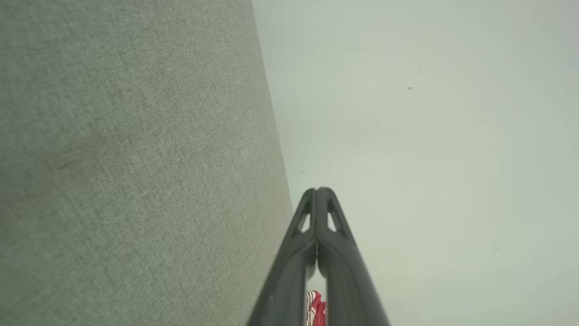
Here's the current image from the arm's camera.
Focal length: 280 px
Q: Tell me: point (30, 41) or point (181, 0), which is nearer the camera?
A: point (30, 41)
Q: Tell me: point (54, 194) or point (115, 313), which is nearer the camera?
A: point (54, 194)
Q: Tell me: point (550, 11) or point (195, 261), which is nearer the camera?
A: point (195, 261)
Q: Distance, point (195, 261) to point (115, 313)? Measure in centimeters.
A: 7.3cm
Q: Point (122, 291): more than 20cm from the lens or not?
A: no
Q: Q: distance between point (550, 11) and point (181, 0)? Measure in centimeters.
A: 50.8cm
